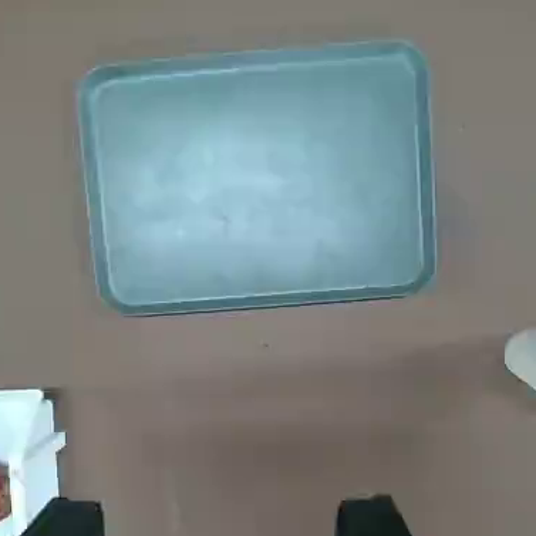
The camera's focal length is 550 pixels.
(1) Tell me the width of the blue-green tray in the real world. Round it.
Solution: 0.35 m.
